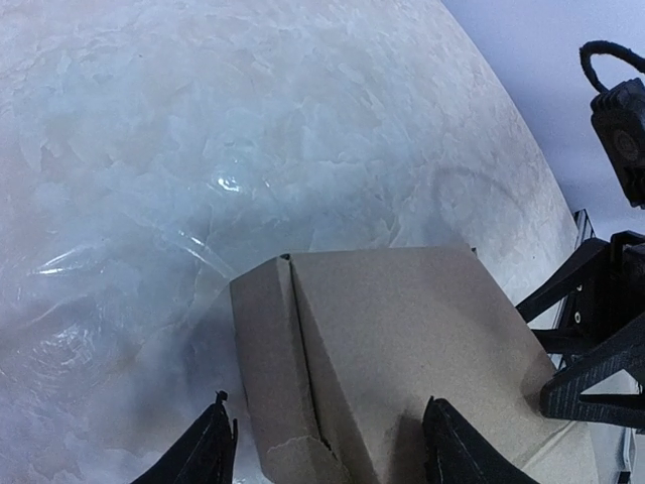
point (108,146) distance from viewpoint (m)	0.152
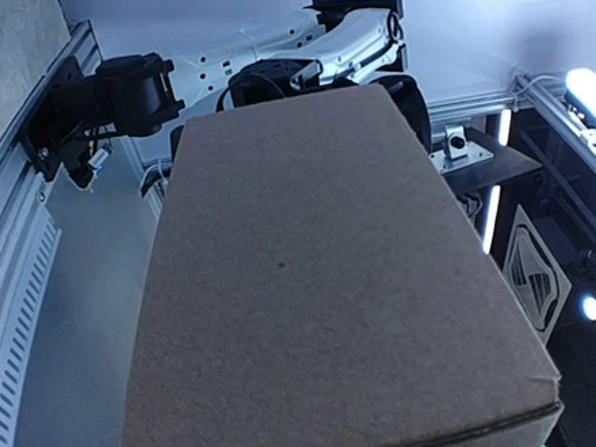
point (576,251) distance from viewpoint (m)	3.338
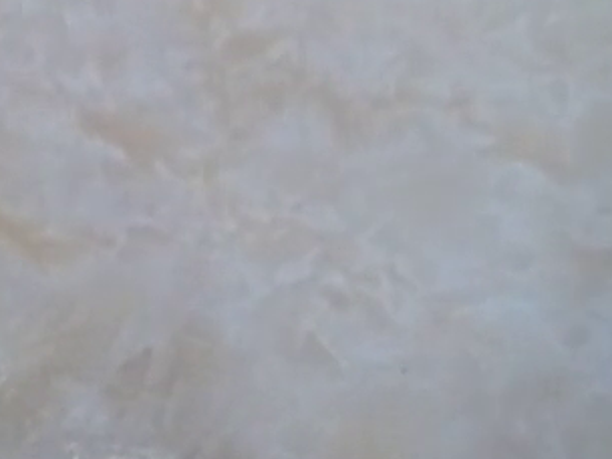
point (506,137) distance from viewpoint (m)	0.369
